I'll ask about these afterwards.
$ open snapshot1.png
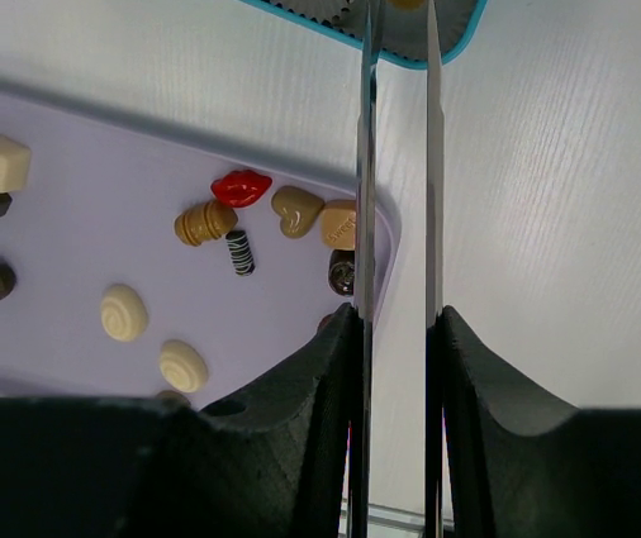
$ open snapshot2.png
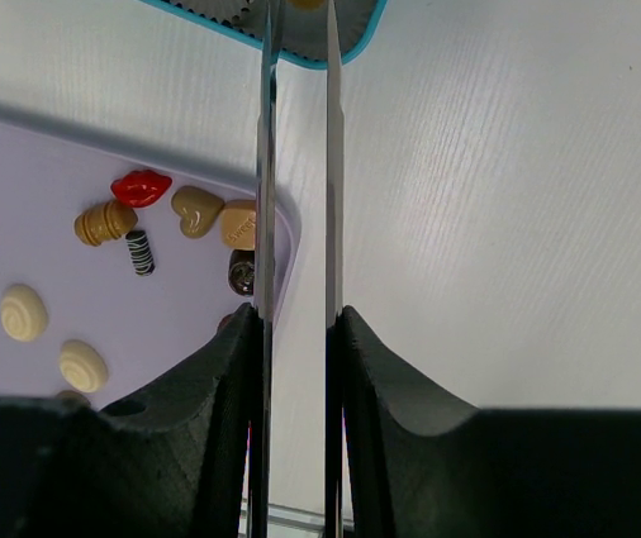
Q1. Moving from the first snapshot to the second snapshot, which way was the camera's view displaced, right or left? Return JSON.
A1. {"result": "right"}

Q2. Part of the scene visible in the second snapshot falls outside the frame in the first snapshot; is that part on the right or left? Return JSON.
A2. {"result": "right"}

